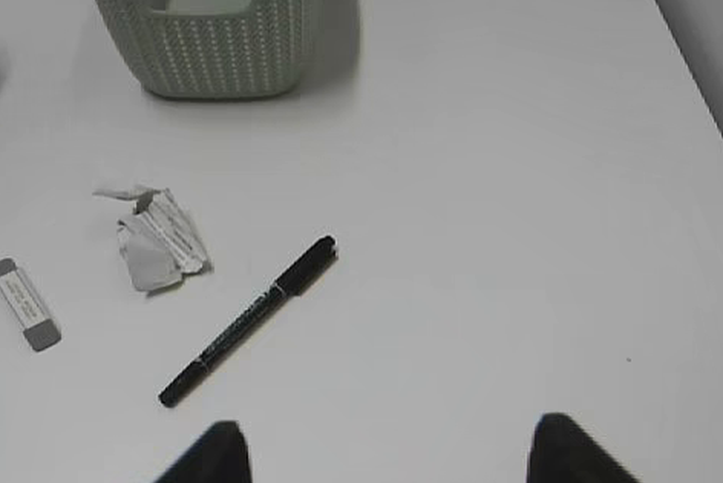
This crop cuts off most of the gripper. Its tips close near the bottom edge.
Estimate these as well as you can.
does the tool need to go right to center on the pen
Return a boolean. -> false
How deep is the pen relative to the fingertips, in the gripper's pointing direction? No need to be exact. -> Along the tool axis, the pen sits beyond the tool tip by 0.28m.
